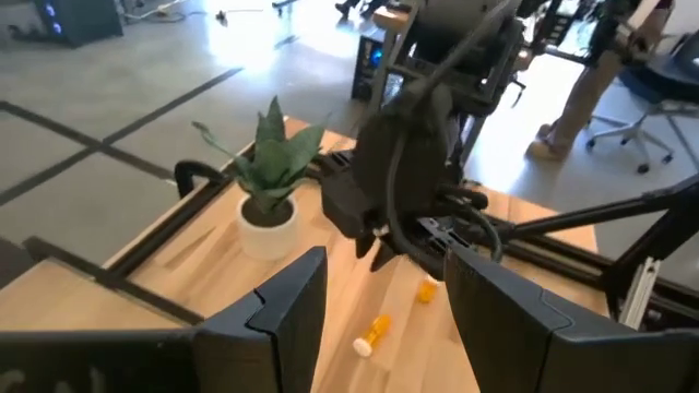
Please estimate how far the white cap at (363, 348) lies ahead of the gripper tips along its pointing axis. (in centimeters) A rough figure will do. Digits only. 29
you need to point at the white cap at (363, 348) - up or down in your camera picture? down
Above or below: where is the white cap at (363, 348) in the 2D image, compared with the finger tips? below
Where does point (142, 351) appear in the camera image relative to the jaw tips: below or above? below
